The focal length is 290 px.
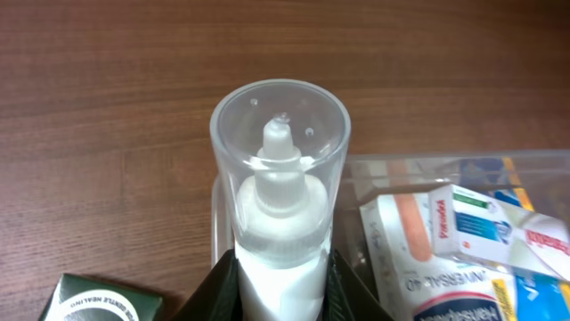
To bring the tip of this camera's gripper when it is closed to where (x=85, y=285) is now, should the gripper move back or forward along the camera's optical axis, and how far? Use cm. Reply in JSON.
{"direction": "forward", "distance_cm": 8.6}

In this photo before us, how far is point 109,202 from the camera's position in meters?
0.23

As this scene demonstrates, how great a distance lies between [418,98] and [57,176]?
36.8 centimetres

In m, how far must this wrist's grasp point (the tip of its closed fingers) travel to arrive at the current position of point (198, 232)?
0.16

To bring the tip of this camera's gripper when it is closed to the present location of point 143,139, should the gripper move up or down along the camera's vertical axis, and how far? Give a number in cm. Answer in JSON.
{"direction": "up", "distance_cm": 5.3}

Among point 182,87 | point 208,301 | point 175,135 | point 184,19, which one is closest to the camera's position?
point 208,301

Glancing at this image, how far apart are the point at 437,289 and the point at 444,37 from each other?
34.6 cm

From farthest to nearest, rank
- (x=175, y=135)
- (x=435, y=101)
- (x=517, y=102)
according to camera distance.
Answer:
(x=517, y=102), (x=435, y=101), (x=175, y=135)

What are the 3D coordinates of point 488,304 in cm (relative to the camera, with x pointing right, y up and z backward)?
(15.2, -10.7, -21.4)

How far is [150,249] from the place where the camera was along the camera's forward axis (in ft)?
0.72

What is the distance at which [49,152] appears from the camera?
0.23 metres

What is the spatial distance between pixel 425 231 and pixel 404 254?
2.7 cm

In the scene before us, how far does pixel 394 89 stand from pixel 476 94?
120 mm

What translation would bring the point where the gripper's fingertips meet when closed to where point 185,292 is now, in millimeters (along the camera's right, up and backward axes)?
(-73, -64, -118)

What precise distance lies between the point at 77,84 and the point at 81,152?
0.07 m

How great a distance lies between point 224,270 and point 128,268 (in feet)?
0.58

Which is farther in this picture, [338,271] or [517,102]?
[517,102]

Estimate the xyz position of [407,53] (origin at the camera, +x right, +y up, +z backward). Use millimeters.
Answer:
(157, 139, -371)

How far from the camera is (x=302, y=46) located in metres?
0.34

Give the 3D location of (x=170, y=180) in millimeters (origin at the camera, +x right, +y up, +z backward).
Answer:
(-98, -16, -244)

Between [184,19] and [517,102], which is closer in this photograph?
[184,19]

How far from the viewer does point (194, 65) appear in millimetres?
296

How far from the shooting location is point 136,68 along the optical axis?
281 millimetres

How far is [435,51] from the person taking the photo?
1.261 feet

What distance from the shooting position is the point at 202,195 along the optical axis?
24.5 centimetres

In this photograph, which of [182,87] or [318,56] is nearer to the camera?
[182,87]

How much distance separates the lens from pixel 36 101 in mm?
248
